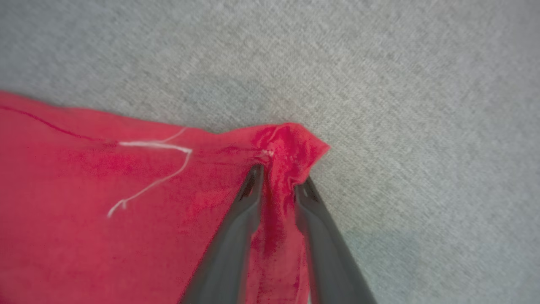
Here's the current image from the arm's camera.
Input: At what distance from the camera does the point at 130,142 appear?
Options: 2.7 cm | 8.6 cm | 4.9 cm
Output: 8.6 cm
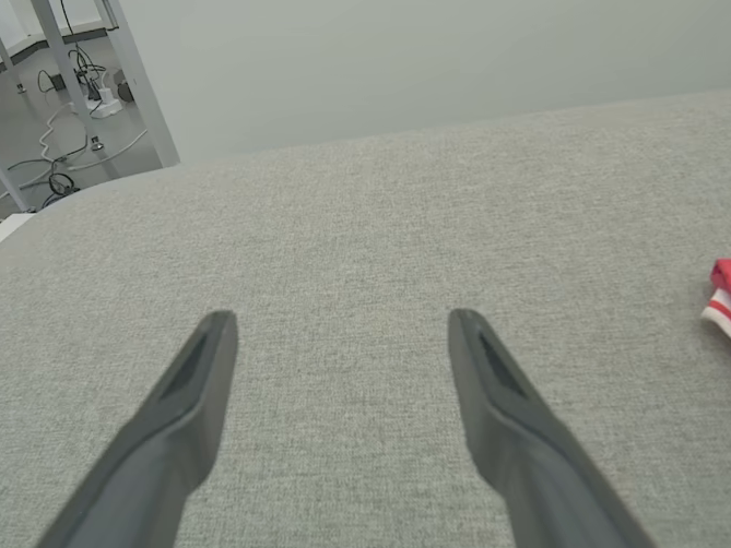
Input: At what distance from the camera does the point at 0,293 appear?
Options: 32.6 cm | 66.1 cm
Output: 32.6 cm
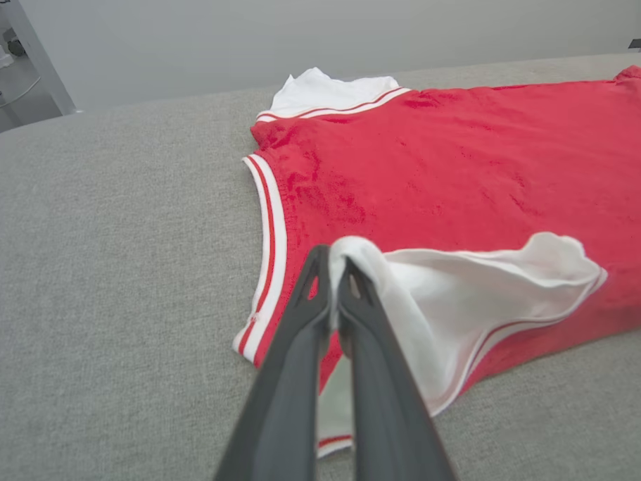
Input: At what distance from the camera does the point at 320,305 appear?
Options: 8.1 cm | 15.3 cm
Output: 8.1 cm
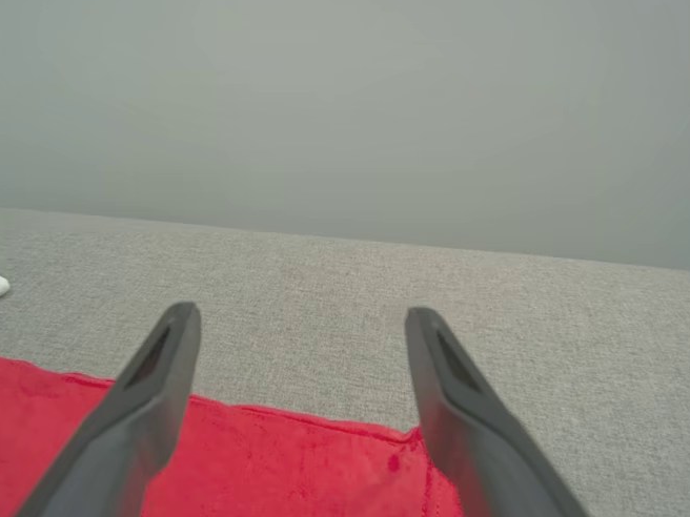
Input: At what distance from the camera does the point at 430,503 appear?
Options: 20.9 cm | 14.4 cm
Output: 20.9 cm
